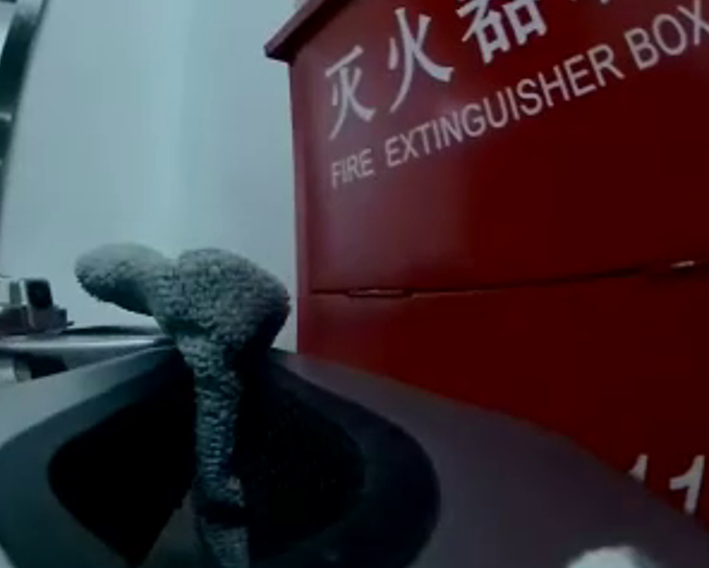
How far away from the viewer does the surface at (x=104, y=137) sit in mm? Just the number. 493
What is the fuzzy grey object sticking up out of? It is sticking up out of the opening of a dark container with a wide rim.
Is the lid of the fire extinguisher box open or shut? Shut
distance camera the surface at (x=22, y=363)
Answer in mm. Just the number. 128
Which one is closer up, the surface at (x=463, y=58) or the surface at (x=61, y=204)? surface at (x=463, y=58)
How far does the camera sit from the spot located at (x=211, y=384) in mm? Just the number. 96
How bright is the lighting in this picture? Rather dim, with a bluish-green tint
